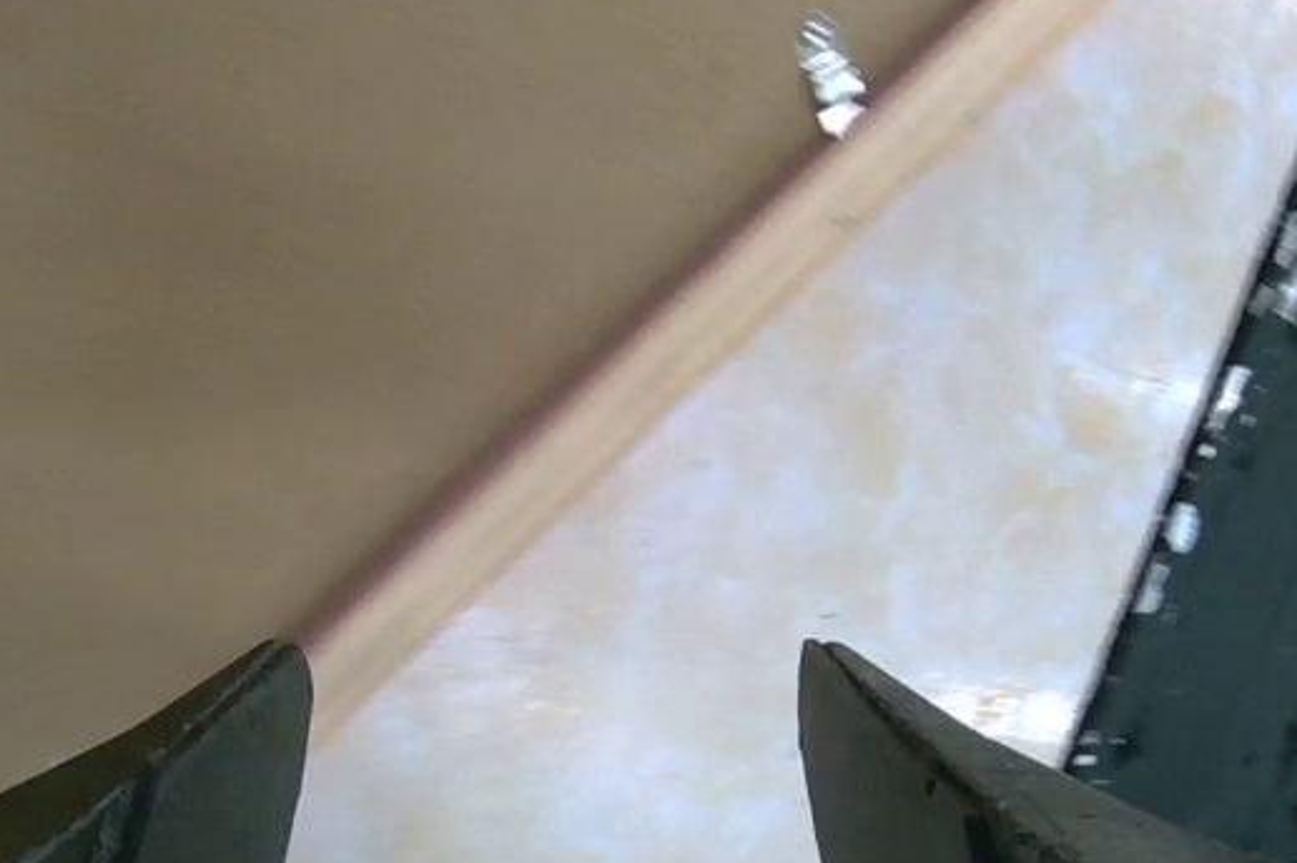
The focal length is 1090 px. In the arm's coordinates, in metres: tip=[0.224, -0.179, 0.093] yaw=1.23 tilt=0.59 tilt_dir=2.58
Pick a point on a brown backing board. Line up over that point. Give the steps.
Brown backing board: pixel (43, 259)
Spot straight below the gripper: (495, 510)
Error right in the picture ~ -0.082 m
Error up in the picture ~ 0.052 m
Picture right, in the arm's axes = (cos(yaw), sin(yaw)) = (cos(1.23), sin(1.23)) = (0.334, 0.942)
Picture up, in the arm's axes = (-sin(yaw), cos(yaw)) = (-0.942, 0.334)
Move = error right * picture right + error up * picture up = -0.082 * (0.334, 0.942) + 0.052 * (-0.942, 0.334) = (-0.076, -0.060) m
Goal = tip + move = (0.224, -0.179) + (-0.076, -0.060) = (0.148, -0.239) m
Length of the move = sqrt((-0.076)**2 + (-0.060)**2) = 0.097 m
Lined up already (within 0.02 m)? 0.097 >= 0.02, so no
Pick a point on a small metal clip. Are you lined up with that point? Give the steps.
Small metal clip: pixel (826, 63)
Spot straight below the gripper: (495, 510)
Error right in the picture ~ 0.063 m
Error up in the picture ~ 0.087 m
Picture right, in the arm's axes = (cos(yaw), sin(yaw)) = (cos(1.23), sin(1.23)) = (0.334, 0.942)
Picture up, in the arm's axes = (-sin(yaw), cos(yaw)) = (-0.942, 0.334)
Move = error right * picture right + error up * picture up = 0.063 * (0.334, 0.942) + 0.087 * (-0.942, 0.334) = (-0.061, 0.088) m
Goal = tip + move = (0.224, -0.179) + (-0.061, 0.088) = (0.163, -0.091) m
Length of the move = sqrt((-0.061)**2 + 0.088**2) = 0.107 m
Lined up (within 0.02 m)? 0.107 >= 0.02, so no
